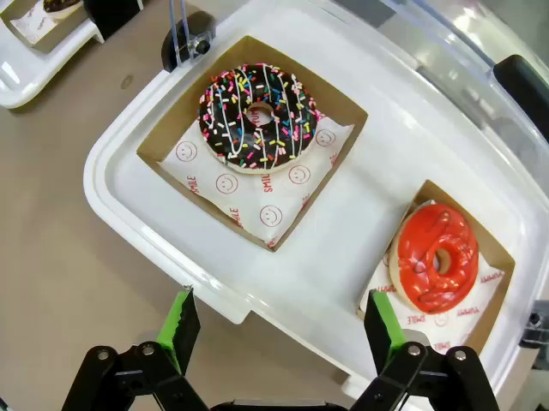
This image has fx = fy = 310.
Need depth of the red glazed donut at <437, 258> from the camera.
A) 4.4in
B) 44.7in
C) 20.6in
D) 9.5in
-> D
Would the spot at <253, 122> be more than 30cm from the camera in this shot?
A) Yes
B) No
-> B
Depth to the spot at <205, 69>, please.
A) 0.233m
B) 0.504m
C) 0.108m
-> A
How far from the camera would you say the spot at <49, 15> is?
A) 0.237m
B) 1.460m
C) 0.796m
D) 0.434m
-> A
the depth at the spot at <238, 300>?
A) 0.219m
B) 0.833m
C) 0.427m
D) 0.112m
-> A
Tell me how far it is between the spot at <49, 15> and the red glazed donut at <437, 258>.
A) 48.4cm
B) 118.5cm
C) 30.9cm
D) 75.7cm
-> A
